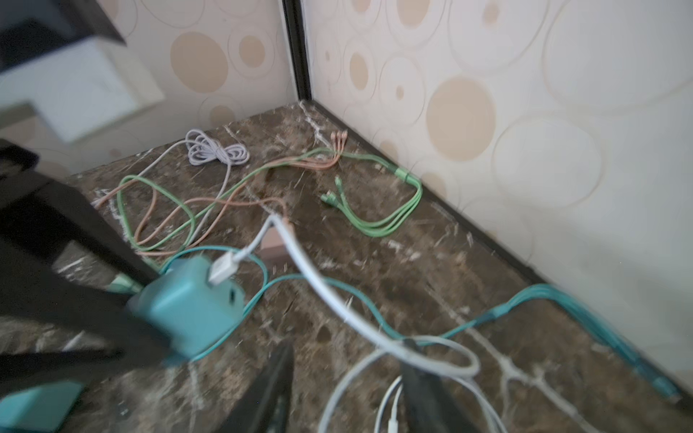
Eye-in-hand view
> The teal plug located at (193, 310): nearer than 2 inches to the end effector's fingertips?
No
